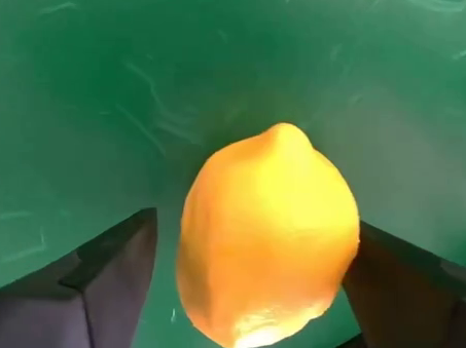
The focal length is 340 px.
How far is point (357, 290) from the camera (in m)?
0.090
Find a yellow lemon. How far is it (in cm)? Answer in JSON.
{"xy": [269, 245], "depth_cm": 7.7}
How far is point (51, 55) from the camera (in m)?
0.088
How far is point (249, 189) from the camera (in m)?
0.078
